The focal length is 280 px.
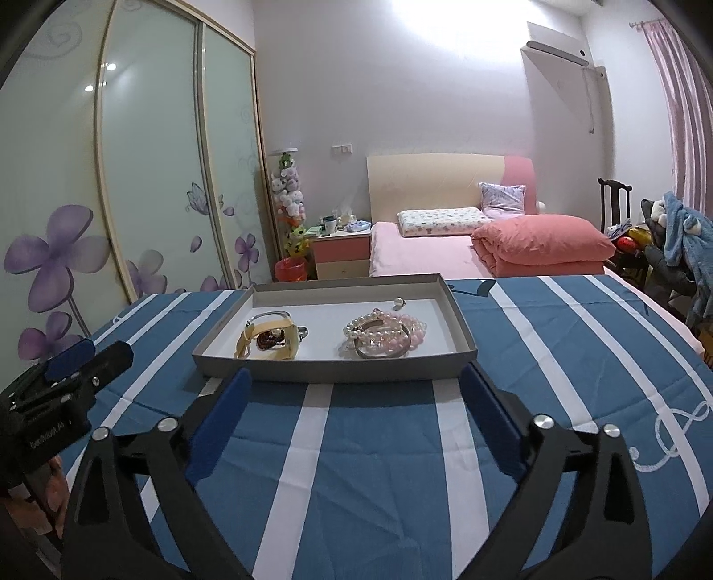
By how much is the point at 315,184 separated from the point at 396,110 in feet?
3.04

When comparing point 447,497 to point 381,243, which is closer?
point 447,497

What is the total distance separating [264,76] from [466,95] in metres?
1.75

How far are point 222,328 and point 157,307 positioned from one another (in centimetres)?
30.2

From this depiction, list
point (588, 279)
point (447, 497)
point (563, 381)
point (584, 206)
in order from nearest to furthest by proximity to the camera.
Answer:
point (447, 497), point (563, 381), point (588, 279), point (584, 206)

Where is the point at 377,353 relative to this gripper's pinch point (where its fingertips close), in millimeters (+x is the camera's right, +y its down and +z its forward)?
(24, 38, 187)

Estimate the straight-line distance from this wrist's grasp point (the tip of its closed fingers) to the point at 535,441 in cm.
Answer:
8.9

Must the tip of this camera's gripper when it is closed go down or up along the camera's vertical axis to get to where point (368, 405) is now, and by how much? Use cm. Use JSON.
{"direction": "down", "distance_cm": 7.4}

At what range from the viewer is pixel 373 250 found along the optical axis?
1.76m

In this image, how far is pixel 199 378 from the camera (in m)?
0.29

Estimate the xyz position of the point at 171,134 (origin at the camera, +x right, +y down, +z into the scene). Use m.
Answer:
(-0.963, -0.809, 1.024)

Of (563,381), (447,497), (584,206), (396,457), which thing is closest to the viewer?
(447,497)

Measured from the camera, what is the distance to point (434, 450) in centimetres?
19.0

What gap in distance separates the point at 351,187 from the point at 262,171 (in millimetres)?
778

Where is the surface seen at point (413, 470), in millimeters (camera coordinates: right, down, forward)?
(45, 140, 176)

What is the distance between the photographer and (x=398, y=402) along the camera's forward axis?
246 mm

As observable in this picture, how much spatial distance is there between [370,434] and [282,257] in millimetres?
2408

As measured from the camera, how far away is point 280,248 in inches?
96.55

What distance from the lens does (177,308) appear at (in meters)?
0.49

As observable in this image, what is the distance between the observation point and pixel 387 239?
1.81 m

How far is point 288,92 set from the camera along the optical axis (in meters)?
1.86

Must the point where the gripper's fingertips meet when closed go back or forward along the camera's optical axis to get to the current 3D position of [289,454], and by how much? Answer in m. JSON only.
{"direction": "forward", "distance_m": 0.070}

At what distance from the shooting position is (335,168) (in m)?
2.12

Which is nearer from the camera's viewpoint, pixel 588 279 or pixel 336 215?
pixel 588 279

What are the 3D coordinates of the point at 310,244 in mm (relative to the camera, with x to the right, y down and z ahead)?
(-358, -358, 2139)

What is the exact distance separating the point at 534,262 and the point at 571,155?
1903mm
